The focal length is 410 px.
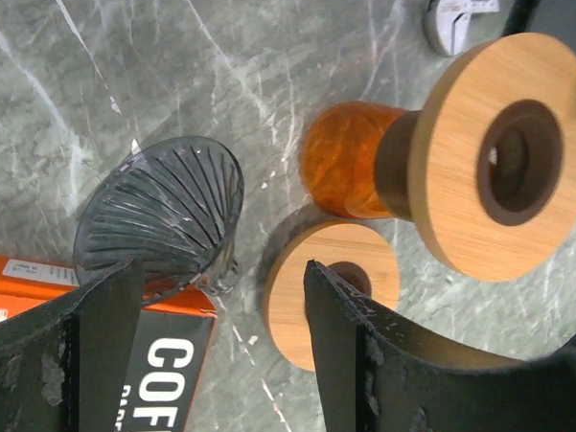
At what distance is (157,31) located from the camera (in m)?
0.253

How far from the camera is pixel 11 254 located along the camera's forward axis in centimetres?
23.3

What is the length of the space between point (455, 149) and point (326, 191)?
126 mm

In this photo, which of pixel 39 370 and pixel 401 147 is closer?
pixel 39 370

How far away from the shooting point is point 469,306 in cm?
44.2

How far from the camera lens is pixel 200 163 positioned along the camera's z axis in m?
0.280

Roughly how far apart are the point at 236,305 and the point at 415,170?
17.8 cm

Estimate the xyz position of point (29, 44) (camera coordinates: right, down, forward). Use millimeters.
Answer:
(-148, -98, 220)

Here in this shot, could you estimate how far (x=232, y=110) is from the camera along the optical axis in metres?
0.286

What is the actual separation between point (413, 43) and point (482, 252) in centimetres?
20.9

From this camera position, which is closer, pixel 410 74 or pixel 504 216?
pixel 504 216

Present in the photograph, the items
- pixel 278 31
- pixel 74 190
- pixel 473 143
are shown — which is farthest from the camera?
pixel 278 31

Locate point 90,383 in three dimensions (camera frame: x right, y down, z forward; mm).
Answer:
(-47, 40, 93)

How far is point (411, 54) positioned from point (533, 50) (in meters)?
0.157

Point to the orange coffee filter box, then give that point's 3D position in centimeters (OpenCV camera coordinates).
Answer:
(162, 357), at (-7.4, 8.3, 23.5)

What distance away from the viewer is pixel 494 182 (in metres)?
0.235

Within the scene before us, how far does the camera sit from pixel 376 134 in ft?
0.849

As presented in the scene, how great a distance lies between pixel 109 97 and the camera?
0.805 feet

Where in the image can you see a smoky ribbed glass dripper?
(161, 216)
